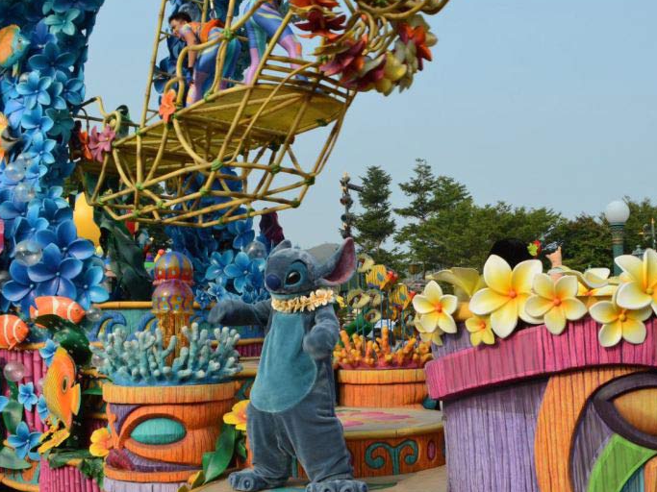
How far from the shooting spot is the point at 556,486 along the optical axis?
333cm

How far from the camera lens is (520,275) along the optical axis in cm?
346

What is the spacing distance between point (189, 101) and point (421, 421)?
2.97 metres

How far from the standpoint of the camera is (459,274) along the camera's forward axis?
368 cm

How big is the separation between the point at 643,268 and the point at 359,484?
1877 millimetres

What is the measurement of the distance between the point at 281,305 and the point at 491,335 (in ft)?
4.66

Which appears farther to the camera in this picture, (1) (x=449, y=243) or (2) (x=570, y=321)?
(1) (x=449, y=243)

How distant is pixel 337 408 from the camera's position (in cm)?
669

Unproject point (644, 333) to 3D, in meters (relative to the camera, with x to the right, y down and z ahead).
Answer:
(1.29, 0.36, 3.18)

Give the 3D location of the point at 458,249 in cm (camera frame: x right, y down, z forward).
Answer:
(600, 16, 3641)

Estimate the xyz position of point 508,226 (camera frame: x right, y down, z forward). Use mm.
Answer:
(8224, -900, 36004)

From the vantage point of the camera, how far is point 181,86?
607cm

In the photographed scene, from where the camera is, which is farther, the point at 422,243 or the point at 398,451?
the point at 422,243

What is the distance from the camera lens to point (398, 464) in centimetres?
495

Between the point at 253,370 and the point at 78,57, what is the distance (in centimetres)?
370

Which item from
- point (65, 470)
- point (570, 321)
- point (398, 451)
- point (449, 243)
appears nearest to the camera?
point (570, 321)

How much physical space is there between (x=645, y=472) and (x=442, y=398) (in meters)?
1.01

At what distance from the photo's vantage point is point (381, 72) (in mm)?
5190

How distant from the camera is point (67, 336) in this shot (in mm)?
6688

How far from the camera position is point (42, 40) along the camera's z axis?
781cm

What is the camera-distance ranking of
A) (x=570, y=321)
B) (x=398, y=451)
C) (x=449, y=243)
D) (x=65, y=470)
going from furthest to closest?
(x=449, y=243) > (x=65, y=470) > (x=398, y=451) > (x=570, y=321)

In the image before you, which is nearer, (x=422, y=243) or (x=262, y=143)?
(x=262, y=143)

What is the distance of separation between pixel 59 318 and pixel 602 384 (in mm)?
4864
